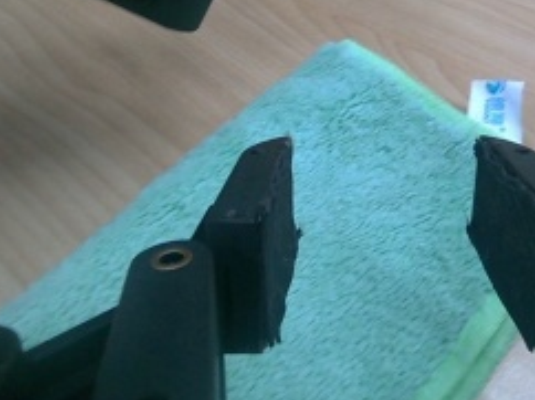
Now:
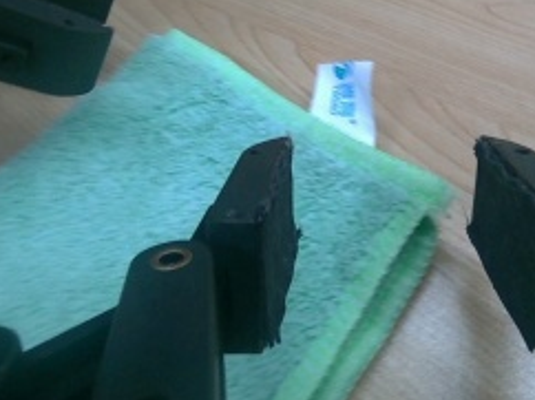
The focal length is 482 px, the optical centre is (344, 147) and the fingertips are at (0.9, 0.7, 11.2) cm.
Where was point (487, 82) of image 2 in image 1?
out of view
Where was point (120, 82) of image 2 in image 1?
[304, 78]
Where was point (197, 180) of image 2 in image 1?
[375, 162]
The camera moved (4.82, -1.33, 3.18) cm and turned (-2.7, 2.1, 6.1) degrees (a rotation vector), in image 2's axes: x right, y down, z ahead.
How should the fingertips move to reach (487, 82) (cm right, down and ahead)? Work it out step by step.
Match in image 1: out of view, so can't triangulate
Depth by eye: about 16.2 cm
Right of the camera = (x - centre x) * depth / focal length = (487 - 344) * 16.2 / 482 = 4.8 cm
Down from the camera = (y - centre y) * depth / focal length = (82 - 147) * 16.2 / 482 = -2.2 cm
From the fingertips = (right, down, depth) - fingertips = (4.8, -2.2, 16.2) - (0.9, 0.7, 11.2) = (3.9, -2.9, 5.0) cm
Between the fingers? no
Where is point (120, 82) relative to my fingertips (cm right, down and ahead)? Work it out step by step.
Match in image 1: (304, 78)
Lens distortion: small
Corrected for the turn = (304, 78) rotated by (2.7, -2.1, -6.1) degrees = (277, 60)
Shift in x = 277 - 120 = 157 px
Pixels from centre = 277 - 344 = -67 px
Depth = (focal length * move right - pixels from centre * move ahead) / shift = (482 * 4.82 - (-67) * 3.18) / 157 = (2323.24 - (-213.06)) / 157 = 2536.3 / 157 = 16.2 cm
Right of the camera = (x - centre x) * depth / focal length = (120 - 344) * 16.2 / 482 = -7.5 cm
Down from the camera = (y - centre y) * depth / focal length = (82 - 147) * 16.2 / 482 = -2.2 cm
From the fingertips = (right, down, depth) - fingertips = (-7.5, -2.2, 16.2) - (0.9, 0.7, 11.2) = (-8.4, -2.9, 5.0) cm
Between the fingers? no
